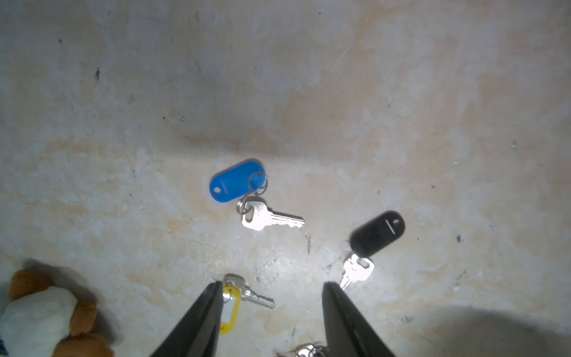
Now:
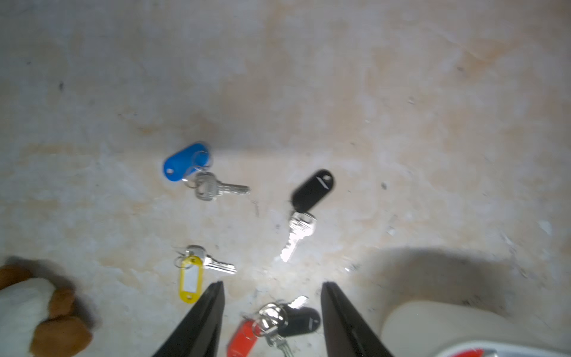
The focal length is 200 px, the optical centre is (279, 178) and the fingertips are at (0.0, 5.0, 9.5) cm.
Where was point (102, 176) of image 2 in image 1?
[137, 186]
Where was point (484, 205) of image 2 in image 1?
[567, 274]
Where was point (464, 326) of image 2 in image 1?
out of view
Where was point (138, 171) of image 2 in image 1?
[179, 185]
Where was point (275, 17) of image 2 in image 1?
[370, 22]
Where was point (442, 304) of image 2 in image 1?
out of view
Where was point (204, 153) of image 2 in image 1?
[260, 175]
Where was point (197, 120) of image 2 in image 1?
[254, 136]
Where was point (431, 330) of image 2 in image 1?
out of view
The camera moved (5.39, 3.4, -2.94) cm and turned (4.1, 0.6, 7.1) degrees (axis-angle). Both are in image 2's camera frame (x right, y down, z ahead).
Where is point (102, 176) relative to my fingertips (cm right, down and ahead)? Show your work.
Match in image 1: (137, 186)
Lens distortion: small
Without the rotation = (137, 186) rotated by (-4.1, -0.6, -7.1) degrees = (136, 218)
Shift in y = 218 - 176 = 42 px
Pixels from centre = 218 - 178 = 40 px
Depth = (focal length · move down - pixels from centre · move ahead) / shift = (200 · 3.4 - 40 · (-2.94)) / 42 = (680 - (-117.6)) / 42 = 797.6 / 42 = 19.0 cm
Right of the camera = (x - centre x) · depth / focal length = (102 - 279) · 19.0 / 200 = -16.8 cm
Down from the camera = (y - centre y) · depth / focal length = (176 - 178) · 19.0 / 200 = -0.2 cm
From the fingertips = (right, down, depth) - fingertips = (-16.8, -0.2, 19.0) - (0.0, 5.0, 9.5) = (-16.8, -5.2, 9.5) cm
Between the fingers? no
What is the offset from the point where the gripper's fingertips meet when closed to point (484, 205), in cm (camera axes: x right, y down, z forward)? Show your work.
Match in image 1: (567, 274)
Lens distortion: small
Without the rotation = (567, 274) rotated by (-4.1, -0.6, -7.1) degrees = (580, 253)
Shift in x = 580 - 484 = 96 px
Pixels from centre = 580 - 279 = 301 px
Depth = (focal length · move right - pixels from centre · move ahead) / shift = (200 · 5.39 - 301 · (-2.94)) / 96 = (1078 - (-884.94)) / 96 = 1962.94 / 96 = 20.4 cm
Right of the camera ≈ 21.1 cm
Down from the camera ≈ 2.5 cm
From the fingertips = (right, down, depth) - fingertips = (21.1, 2.5, 20.4) - (0.0, 5.0, 9.5) = (21.1, -2.5, 10.9) cm
Between the fingers? no
